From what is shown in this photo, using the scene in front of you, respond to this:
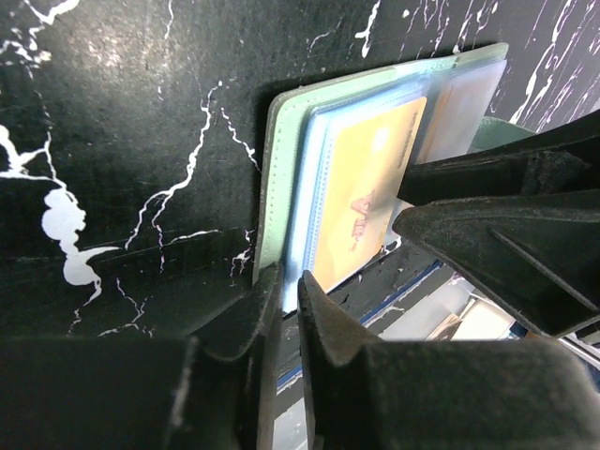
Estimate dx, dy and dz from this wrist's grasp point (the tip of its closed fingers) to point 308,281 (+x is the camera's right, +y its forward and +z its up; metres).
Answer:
(0.007, -0.021, 0.000)

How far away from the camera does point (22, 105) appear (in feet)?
0.210

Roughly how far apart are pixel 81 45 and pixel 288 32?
0.164 ft

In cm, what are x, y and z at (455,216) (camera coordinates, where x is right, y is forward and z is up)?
(6.2, 14.1, 0.4)

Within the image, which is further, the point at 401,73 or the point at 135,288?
the point at 401,73

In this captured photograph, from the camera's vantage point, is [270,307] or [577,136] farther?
[577,136]

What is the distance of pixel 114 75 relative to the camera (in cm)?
7.2

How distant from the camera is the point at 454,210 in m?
0.141

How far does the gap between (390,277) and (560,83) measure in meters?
0.234

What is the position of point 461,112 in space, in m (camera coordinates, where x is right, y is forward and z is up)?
(0.081, 0.176, 0.055)

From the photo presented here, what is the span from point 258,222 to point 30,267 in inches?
2.65

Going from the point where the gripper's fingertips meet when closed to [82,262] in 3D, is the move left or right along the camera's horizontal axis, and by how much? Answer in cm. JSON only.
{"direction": "left", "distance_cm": 5.0}

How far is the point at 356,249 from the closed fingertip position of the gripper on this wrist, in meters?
0.040

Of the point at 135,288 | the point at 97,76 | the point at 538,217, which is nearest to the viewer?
the point at 97,76

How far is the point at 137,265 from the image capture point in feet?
0.334

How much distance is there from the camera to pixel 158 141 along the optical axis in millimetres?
86

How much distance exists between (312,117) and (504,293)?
11.3cm

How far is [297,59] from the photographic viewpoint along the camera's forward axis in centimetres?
10.1

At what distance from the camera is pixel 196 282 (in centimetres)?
12.4

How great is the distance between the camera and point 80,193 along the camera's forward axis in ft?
0.261

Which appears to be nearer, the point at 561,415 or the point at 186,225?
the point at 561,415

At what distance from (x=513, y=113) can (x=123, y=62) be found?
289mm

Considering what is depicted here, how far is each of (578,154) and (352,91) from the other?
103 millimetres

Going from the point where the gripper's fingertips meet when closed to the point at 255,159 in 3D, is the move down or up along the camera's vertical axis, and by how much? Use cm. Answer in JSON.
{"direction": "up", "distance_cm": 3.9}

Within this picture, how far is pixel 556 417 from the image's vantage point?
0.030 m

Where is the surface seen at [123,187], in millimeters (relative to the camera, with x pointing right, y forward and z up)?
(-40, 86, 9)

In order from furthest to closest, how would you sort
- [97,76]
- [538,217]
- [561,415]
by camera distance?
[538,217]
[97,76]
[561,415]
